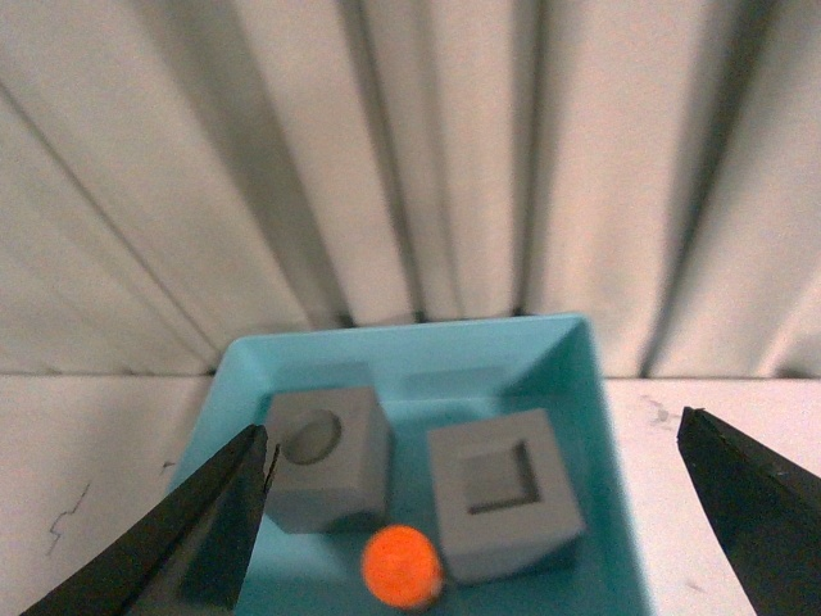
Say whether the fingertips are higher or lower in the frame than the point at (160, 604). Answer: higher
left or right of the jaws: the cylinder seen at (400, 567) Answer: left
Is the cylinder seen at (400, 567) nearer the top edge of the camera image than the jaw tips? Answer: no
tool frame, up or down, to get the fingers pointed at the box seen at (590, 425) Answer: down
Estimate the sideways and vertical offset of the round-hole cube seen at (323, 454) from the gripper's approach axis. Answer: 7.3 cm to the left and 21.0 cm down
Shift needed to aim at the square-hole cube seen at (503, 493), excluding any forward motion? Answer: 5.3 cm to the right and 20.2 cm down
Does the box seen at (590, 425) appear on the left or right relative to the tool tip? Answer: right
